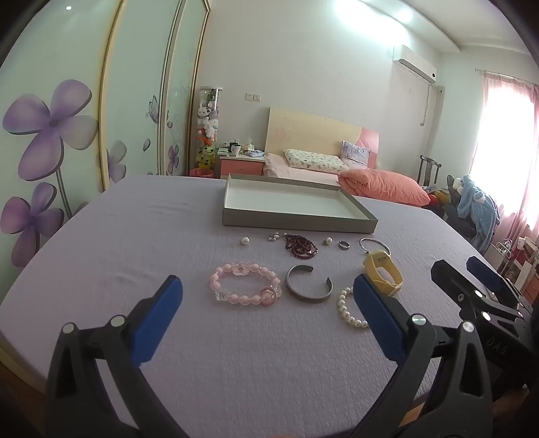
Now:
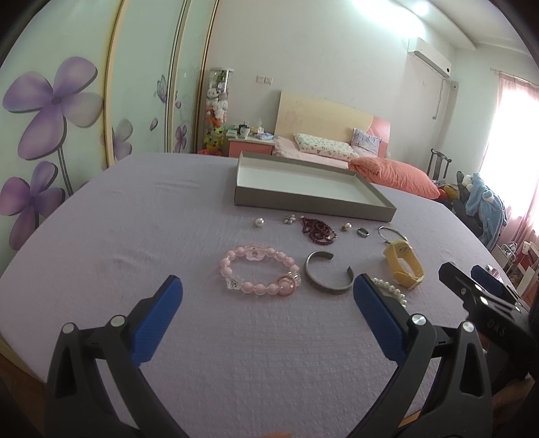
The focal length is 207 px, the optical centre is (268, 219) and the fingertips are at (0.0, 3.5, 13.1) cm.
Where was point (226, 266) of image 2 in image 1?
[215, 280]
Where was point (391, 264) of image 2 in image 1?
[370, 273]
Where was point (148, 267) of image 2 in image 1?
[147, 283]
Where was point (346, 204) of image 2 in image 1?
[328, 219]
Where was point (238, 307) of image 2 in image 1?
[226, 316]
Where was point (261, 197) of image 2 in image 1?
[247, 217]
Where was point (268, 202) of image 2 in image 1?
[254, 222]
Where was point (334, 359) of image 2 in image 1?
[312, 360]
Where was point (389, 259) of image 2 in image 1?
[368, 269]
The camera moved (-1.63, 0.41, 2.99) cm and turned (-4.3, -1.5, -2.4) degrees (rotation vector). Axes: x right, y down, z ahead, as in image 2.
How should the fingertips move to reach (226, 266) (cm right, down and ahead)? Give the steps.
In image 1: (215, 280)
Lens distortion: small
Corrected for the turn = (215, 280) rotated by (4.3, 1.5, 2.4) degrees = (220, 261)
Shift in x = 220 - 226 = -6 px, too small to triangulate
Depth ≈ 22.1 cm
Right of the camera = (x - centre x) × depth / focal length = (226 - 268) × 22.1 / 207 = -4.5 cm
Down from the camera = (y - centre y) × depth / focal length = (266 - 219) × 22.1 / 207 = 5.0 cm
Offset = (right, down, depth) - fingertips = (-4.5, 5.0, 22.1) - (0.0, 3.5, 13.1) = (-4.5, 1.5, 9.0) cm
Between the fingers? no
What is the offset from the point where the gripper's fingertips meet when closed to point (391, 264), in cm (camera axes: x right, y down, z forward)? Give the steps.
In image 1: (370, 273)
Lens distortion: too large to triangulate
Depth ≈ 25.6 cm
Right of the camera ≈ 17.8 cm
Down from the camera ≈ 6.4 cm
Offset = (right, down, depth) - fingertips = (17.8, 6.4, 25.6) - (0.0, 3.5, 13.1) = (17.8, 2.9, 12.5) cm
Between the fingers? no
